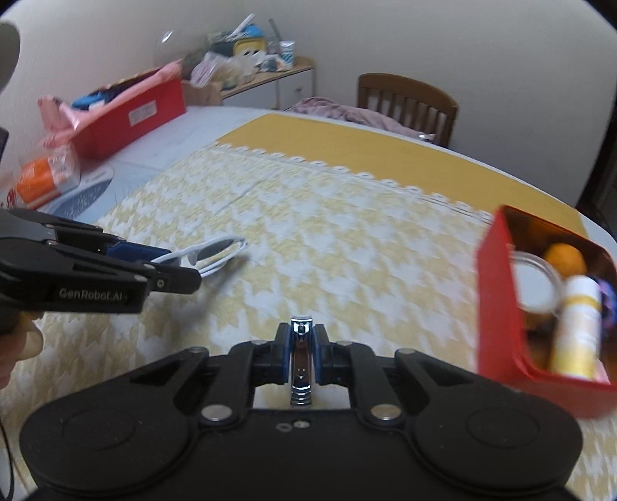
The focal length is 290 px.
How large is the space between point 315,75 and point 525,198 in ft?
3.395

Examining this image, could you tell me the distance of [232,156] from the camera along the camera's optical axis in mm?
423

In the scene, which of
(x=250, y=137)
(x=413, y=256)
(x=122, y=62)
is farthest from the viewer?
(x=122, y=62)

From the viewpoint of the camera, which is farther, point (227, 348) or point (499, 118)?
point (499, 118)

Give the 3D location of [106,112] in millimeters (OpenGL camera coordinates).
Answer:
(-379, 294, -403)

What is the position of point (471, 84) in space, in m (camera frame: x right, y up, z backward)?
(0.635, 0.672, -0.782)

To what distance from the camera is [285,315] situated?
8.96 inches

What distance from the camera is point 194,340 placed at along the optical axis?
211 millimetres

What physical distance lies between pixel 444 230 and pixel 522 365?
0.652 ft

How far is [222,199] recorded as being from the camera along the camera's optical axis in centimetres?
34.1

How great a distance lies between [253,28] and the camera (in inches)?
34.97

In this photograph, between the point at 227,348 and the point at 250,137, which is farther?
the point at 250,137

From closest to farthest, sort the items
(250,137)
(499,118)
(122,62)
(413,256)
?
(413,256) → (250,137) → (122,62) → (499,118)

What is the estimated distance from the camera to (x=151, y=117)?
21.67 inches

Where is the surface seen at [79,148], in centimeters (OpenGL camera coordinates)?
(-52.4, 27.1, -48.4)

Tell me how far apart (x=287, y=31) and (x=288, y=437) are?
4.453ft

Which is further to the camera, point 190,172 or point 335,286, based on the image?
point 190,172

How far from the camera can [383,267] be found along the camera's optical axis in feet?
0.856

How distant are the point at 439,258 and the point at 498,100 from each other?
0.988m

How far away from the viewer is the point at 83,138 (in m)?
0.450

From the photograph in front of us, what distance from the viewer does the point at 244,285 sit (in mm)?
249

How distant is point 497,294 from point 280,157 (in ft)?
1.131

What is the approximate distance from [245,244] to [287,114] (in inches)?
16.42
